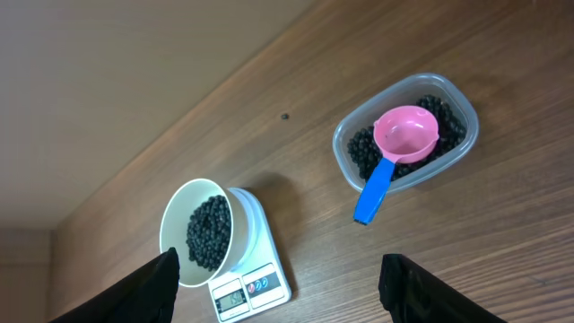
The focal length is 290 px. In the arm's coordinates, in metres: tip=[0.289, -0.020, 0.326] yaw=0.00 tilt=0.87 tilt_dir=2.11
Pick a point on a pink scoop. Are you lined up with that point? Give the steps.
Pink scoop: at (405, 134)
Going straight down, the gripper lands at: (421, 252)
Gap right in the picture ≈ 0.004 m
Gap up in the picture ≈ 0.145 m
Picture right, in the arm's axes = (cos(yaw), sin(yaw)) = (cos(0.00), sin(0.00)) = (1.000, 0.000)
Picture up, in the arm's axes = (-sin(yaw), cos(yaw)) = (0.000, 1.000)
Move = gap right · picture right + gap up · picture up = 0.004 · (1.000, 0.000) + 0.145 · (0.000, 1.000) = (0.004, 0.145) m
Target = tip + move = (0.289, -0.020) + (0.004, 0.145) = (0.293, 0.125) m
Length of the move = √(0.004² + 0.145²) = 0.145 m
Lined up (within 0.02 m)? 0.145 ≥ 0.02, so no
